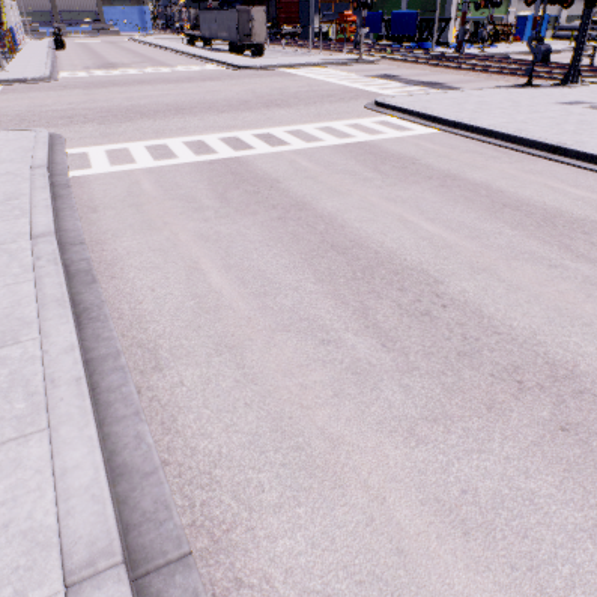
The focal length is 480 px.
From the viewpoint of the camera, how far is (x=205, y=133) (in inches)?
583

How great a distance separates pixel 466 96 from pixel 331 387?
1763 centimetres

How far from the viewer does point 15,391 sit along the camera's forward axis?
4.33 m

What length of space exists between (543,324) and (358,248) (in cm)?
285

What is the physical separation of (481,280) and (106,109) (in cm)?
1757

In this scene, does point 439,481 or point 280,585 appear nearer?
point 280,585

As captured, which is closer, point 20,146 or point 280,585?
point 280,585

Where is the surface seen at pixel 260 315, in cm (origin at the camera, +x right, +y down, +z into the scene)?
(-45, 19, 584)

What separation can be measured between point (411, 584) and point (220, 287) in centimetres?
423

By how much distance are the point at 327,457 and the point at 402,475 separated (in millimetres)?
610

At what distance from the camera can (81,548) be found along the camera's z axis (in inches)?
120

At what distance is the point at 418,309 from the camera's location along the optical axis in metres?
5.90

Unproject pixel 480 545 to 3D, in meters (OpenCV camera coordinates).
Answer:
(1.24, 1.68, 3.33)

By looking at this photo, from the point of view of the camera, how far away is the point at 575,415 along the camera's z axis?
4.34m

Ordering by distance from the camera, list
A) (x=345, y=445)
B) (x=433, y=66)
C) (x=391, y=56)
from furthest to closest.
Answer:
(x=391, y=56) → (x=433, y=66) → (x=345, y=445)

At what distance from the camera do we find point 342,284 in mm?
6447

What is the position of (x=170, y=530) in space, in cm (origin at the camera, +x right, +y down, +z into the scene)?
(-88, 160, 338)

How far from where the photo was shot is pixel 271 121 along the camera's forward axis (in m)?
16.3

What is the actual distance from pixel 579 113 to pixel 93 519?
57.8 feet

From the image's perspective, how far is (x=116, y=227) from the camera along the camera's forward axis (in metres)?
8.27

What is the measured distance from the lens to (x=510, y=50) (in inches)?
1590

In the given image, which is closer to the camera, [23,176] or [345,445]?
[345,445]

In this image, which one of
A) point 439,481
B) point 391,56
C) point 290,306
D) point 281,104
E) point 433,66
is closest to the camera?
point 439,481
